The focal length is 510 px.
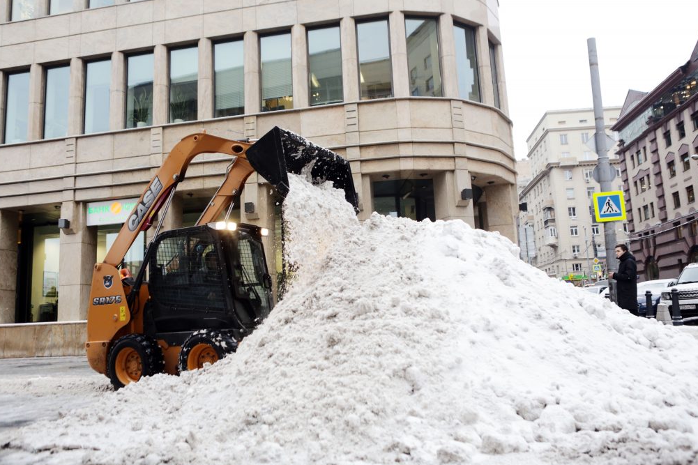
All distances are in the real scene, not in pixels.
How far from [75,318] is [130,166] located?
4.91 metres

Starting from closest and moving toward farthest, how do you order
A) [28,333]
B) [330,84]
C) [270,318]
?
[270,318]
[28,333]
[330,84]

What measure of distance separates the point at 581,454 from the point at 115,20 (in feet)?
60.6

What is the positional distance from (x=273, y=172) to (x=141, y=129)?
37.9ft

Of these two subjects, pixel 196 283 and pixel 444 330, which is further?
pixel 196 283

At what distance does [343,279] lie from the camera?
5.72 meters

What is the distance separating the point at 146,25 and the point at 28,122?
5.21 meters

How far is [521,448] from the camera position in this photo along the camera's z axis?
11.1 feet

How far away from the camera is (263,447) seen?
11.6 ft

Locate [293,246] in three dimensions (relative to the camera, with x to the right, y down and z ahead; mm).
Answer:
(-704, 178, 6492)

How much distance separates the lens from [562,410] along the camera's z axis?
368cm

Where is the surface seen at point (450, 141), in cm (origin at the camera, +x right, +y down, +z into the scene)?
(298, -267, 1489)

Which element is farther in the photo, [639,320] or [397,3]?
[397,3]

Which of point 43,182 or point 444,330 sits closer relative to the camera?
point 444,330

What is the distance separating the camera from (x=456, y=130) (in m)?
15.0

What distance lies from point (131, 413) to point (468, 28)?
15439 mm

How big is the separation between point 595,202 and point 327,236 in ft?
24.6

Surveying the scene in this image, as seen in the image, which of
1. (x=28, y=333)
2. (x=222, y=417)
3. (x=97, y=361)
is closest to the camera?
(x=222, y=417)

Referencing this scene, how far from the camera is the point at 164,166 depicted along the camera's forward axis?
711cm

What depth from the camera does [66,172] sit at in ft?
53.5

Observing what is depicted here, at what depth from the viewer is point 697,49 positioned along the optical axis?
37.9 meters

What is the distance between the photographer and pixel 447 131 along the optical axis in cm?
1497

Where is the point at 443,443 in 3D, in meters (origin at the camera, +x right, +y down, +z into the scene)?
(0.63, 1.41, 3.39)
